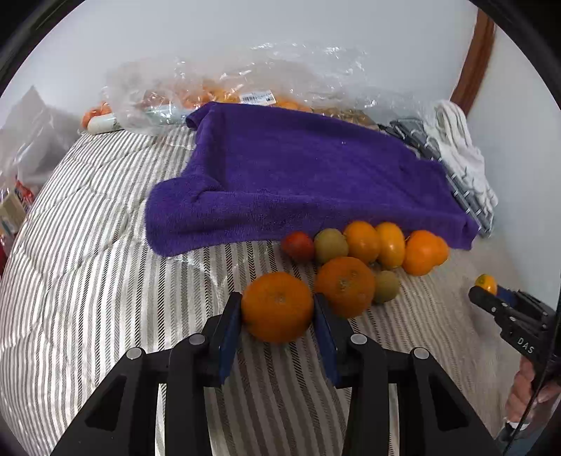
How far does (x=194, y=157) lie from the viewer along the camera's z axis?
0.157m

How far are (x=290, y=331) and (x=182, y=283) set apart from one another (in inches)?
3.00

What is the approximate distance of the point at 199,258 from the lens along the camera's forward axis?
0.472 ft

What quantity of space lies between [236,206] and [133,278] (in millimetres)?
87

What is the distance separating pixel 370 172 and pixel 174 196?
0.249 metres

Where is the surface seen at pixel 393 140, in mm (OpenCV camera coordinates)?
(209, -185, 316)

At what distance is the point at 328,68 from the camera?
1.004ft

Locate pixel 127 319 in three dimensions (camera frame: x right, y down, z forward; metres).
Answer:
(-0.094, 0.047, 0.105)

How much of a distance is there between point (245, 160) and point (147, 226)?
0.132 m

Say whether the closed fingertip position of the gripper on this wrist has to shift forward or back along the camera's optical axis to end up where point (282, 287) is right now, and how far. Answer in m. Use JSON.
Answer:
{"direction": "back", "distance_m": 0.021}

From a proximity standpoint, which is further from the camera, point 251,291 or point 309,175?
point 309,175

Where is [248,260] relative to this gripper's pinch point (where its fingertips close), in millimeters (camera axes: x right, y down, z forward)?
(-20, -23, 21)

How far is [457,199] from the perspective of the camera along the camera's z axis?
0.309 metres

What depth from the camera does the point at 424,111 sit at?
0.371m

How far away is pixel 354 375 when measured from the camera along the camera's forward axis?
63mm

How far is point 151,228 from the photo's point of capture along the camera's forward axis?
0.126 meters

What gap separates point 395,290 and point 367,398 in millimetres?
114

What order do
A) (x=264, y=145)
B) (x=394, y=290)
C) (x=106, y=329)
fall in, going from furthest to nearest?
(x=264, y=145) > (x=394, y=290) > (x=106, y=329)

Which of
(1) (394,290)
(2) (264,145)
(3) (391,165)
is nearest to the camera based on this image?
(1) (394,290)

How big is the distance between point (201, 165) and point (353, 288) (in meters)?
0.136

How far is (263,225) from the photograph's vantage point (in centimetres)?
15.1

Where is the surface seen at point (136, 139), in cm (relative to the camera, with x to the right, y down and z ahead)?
(-19.2, -14.2, 22.3)

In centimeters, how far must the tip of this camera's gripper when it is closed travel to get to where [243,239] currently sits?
5.2

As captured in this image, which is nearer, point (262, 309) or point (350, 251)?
point (262, 309)

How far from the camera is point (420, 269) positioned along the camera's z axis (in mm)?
160

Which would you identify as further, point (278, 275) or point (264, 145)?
point (264, 145)

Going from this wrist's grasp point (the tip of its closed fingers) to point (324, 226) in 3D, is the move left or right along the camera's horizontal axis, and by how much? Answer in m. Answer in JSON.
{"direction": "right", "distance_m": 0.036}
